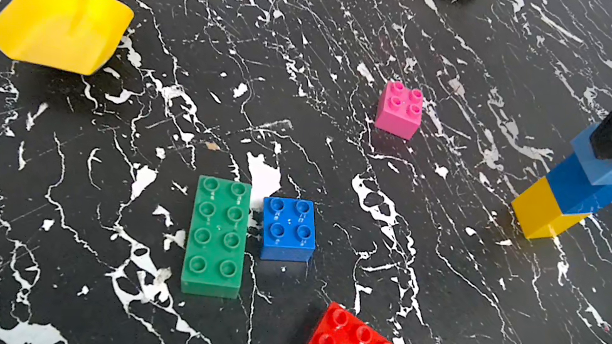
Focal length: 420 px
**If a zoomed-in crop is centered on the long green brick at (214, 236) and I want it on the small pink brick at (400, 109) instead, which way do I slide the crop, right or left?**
right

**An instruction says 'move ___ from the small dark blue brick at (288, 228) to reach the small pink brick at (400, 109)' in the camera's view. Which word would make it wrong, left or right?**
left

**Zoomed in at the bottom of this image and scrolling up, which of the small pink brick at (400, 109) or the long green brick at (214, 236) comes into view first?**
the long green brick

